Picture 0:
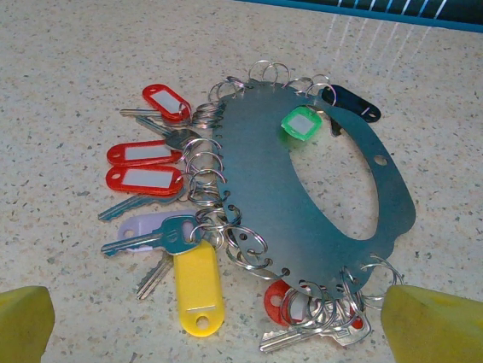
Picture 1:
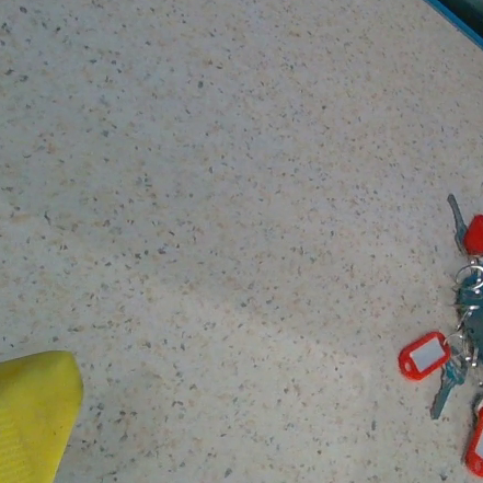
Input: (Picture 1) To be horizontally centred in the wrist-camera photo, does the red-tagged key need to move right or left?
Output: left
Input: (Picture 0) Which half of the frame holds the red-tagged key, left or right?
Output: left
